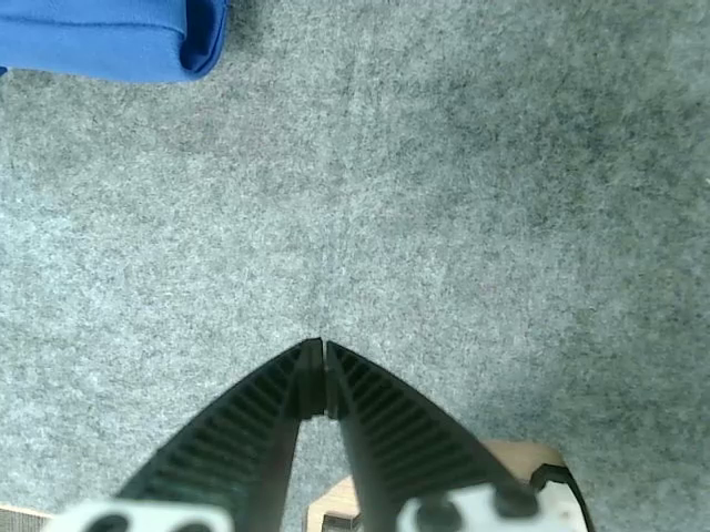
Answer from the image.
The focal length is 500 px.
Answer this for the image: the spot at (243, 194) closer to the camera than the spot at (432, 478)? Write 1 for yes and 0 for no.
0
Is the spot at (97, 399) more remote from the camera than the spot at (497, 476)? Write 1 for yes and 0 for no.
1
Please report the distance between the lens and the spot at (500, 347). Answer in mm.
Approx. 224 mm
